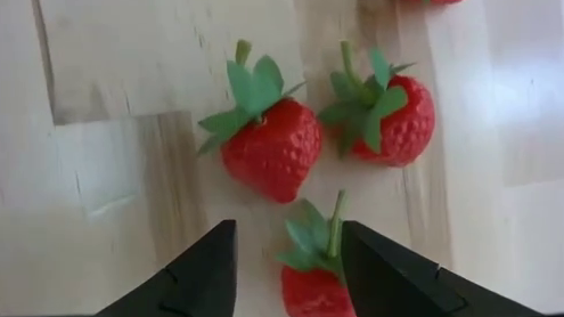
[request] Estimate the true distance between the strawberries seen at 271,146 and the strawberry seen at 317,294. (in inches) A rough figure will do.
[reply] The distance separating the strawberries seen at 271,146 and the strawberry seen at 317,294 is roughly 2 in.
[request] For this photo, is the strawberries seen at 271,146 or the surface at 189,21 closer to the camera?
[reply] Weighing the strawberries seen at 271,146 against the surface at 189,21 for camera distance, the nearer is the strawberries seen at 271,146.
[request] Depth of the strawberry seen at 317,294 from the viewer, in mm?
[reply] The estimated depth of the strawberry seen at 317,294 from the camera is 119 mm.
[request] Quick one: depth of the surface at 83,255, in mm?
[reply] The surface at 83,255 has a depth from the camera of 119 mm.
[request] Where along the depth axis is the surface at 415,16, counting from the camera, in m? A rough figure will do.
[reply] From the lens, the surface at 415,16 is about 0.16 m away.
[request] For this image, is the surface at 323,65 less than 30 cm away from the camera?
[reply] yep
